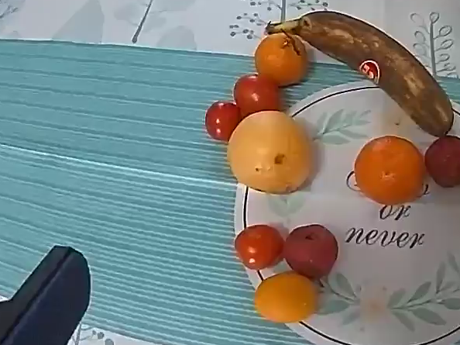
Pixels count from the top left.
Q1. Can I get the width of the small orange at <391, 170>? Tell me briefly.
A1. Around 46 millimetres across.

